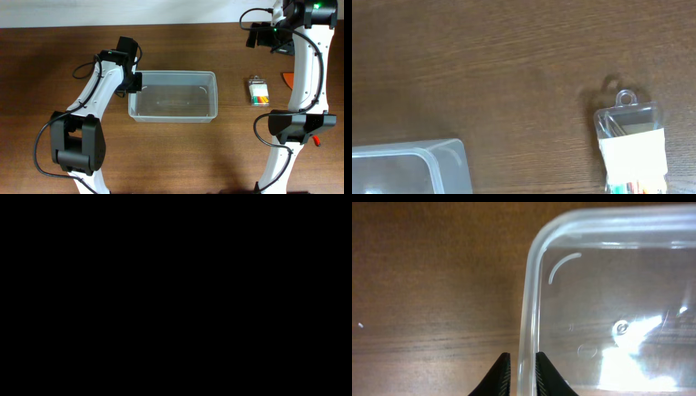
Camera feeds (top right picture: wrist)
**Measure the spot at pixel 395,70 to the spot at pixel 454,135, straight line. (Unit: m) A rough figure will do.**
about 0.11 m

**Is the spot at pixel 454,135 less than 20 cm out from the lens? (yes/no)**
no

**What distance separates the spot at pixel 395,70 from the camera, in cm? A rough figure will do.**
about 38 cm

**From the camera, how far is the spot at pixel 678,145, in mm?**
about 319 mm

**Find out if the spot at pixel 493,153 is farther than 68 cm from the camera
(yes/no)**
no

